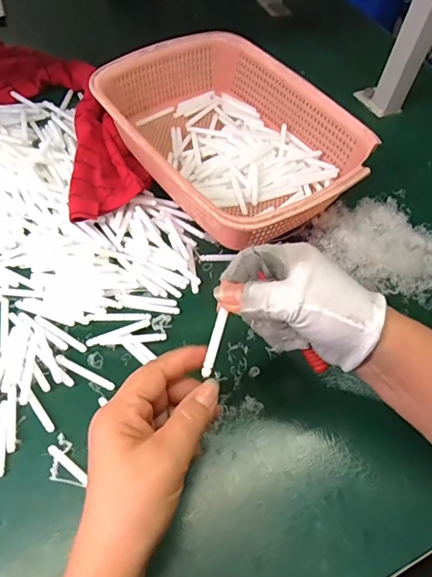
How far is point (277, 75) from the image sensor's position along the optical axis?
532 mm

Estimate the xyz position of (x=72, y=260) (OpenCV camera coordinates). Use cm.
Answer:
(-14.3, -2.8, 43.8)

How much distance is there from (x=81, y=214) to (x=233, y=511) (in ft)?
0.985

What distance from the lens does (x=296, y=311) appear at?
29.0 centimetres

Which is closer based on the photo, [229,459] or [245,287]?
[245,287]

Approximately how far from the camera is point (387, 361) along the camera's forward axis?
0.307 metres

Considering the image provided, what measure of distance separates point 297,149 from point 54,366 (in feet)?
1.211

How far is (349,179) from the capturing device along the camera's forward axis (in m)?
0.428

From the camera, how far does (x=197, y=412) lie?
0.280m

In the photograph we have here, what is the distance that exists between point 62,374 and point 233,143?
1.070ft

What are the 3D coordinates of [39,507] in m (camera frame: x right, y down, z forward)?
(-0.132, 0.163, 0.329)

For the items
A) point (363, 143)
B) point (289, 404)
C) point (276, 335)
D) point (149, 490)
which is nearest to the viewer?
point (149, 490)

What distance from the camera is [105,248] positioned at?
45.3 centimetres

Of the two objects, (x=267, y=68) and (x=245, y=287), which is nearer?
(x=245, y=287)

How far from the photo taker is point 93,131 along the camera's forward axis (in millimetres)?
510

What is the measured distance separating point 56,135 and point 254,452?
43.4cm

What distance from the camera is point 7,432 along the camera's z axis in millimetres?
352

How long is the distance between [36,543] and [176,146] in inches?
16.93

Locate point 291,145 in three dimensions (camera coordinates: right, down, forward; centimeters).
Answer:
(9.2, -17.5, 54.0)

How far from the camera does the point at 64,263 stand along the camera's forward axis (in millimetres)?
435

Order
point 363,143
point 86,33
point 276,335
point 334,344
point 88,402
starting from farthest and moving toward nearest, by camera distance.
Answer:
point 86,33
point 363,143
point 88,402
point 276,335
point 334,344

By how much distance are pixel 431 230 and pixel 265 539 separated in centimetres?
36.3

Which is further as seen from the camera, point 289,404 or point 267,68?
point 267,68
